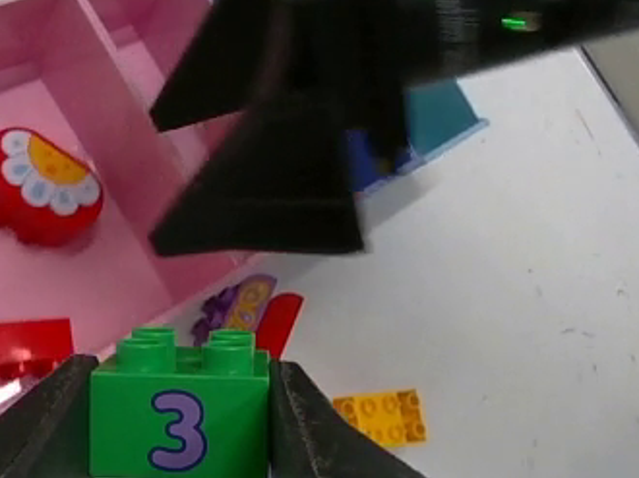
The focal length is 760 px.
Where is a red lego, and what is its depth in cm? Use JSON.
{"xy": [37, 192], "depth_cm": 36.9}
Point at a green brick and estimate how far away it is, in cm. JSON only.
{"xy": [179, 415], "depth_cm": 13.3}
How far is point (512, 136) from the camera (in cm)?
62.1
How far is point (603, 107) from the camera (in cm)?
70.0
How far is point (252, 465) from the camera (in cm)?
13.4
